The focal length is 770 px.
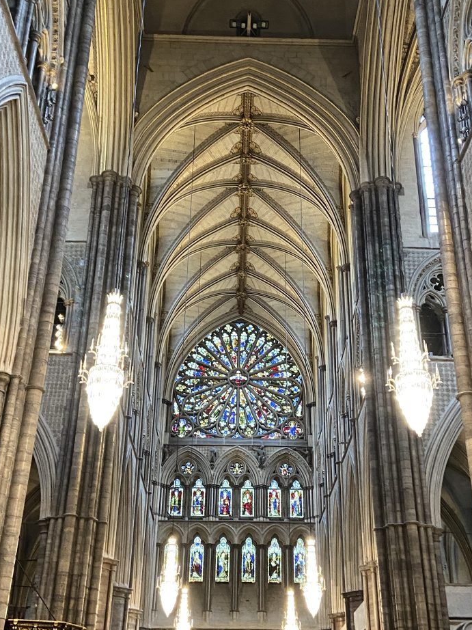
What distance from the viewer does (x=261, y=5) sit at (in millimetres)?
22998

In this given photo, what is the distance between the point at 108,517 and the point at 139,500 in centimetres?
694

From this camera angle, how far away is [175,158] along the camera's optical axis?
82.1ft

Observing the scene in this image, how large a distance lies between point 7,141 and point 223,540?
941 inches

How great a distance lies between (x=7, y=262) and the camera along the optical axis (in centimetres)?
1039

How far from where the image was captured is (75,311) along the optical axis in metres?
17.8

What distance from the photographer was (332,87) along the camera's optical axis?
72.2 feet

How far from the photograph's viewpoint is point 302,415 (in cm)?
3364

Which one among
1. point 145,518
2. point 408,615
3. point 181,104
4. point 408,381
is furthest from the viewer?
point 145,518

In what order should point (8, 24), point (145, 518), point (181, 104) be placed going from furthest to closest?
point (145, 518), point (181, 104), point (8, 24)

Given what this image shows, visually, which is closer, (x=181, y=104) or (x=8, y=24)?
(x=8, y=24)

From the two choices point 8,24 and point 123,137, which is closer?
point 8,24

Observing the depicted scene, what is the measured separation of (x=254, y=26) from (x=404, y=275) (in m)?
9.17

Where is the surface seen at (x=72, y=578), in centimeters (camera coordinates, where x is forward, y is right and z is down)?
(1457, -311, 499)

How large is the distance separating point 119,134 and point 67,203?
28.5ft

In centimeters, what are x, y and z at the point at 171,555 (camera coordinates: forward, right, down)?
(2032, -171, 636)

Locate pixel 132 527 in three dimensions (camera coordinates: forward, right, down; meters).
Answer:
(23.19, -3.13, 6.41)

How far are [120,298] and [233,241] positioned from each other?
1842 cm

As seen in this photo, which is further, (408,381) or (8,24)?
(408,381)

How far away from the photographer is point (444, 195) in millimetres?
12086

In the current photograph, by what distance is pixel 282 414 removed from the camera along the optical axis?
33641 mm

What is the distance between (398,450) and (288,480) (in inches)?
630

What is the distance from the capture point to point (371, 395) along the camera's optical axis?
1786 centimetres
